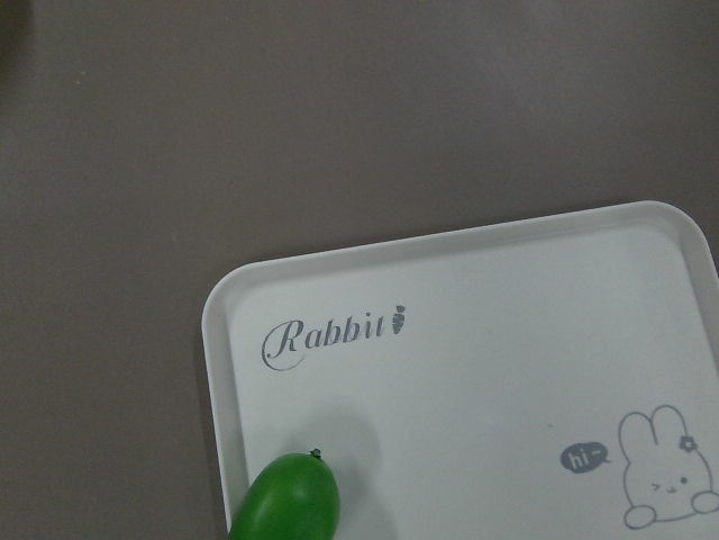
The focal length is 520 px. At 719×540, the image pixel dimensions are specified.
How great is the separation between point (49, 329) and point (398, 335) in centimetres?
20.1

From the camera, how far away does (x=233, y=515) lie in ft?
0.906

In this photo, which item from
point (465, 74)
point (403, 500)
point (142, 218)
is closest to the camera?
point (403, 500)

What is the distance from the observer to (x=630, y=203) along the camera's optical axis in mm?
325

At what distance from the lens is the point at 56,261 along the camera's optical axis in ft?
1.011

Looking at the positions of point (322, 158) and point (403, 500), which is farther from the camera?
point (322, 158)

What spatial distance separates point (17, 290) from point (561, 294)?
323 millimetres

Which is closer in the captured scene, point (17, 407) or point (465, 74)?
point (17, 407)

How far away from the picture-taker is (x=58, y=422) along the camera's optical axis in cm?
29.2

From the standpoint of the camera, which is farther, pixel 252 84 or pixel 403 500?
pixel 252 84

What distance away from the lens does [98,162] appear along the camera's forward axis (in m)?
0.320

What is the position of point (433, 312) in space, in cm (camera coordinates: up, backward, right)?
(-2.3, -31.2, 4.4)

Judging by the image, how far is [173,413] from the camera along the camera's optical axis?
0.296 m

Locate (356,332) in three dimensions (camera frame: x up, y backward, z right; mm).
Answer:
(-35, -308, -2)

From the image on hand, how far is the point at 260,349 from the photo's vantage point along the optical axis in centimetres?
30.3

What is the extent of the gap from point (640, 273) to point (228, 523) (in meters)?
0.281

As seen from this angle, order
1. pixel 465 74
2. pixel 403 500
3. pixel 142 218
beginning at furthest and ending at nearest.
pixel 465 74 → pixel 142 218 → pixel 403 500

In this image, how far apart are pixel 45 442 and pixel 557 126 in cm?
36.2

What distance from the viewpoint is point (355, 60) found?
13.48 inches

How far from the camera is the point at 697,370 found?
0.314 m

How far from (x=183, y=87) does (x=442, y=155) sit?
17.0cm

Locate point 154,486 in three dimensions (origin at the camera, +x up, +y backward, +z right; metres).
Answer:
(-0.118, -0.288, -0.113)

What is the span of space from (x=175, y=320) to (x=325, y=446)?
0.370 feet
